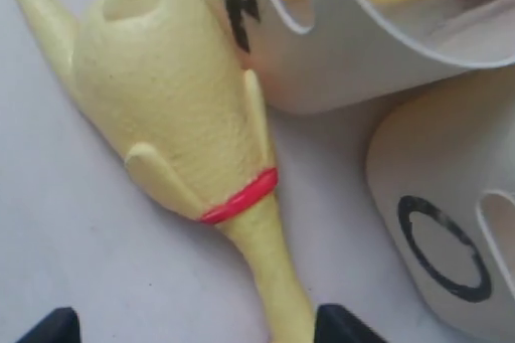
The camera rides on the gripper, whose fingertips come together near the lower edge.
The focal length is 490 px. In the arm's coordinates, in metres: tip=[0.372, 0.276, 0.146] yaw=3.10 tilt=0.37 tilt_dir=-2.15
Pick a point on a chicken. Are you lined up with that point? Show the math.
Chicken: at (181, 101)
Where the gripper would land: (136, 253)
Gap right in the image ≈ 0.014 m
Gap up in the image ≈ 0.077 m
Image right, in the arm's axes = (cos(yaw), sin(yaw)) = (cos(3.10), sin(3.10)) = (-0.999, 0.042)
Image up, in the arm's axes = (-sin(yaw), cos(yaw)) = (-0.042, -0.999)
Move = gap right · image right + gap up · image up = 0.014 · (-0.999, 0.042) + 0.077 · (-0.042, -0.999) = (-0.017, -0.076) m
New position = tip + move = (0.372, 0.276) + (-0.017, -0.076) = (0.355, 0.200) m
Distance to move = √((-0.017)² + (-0.076)²) = 0.078 m
Lined up (within 0.02 m)? 0.078 ≥ 0.02, so no
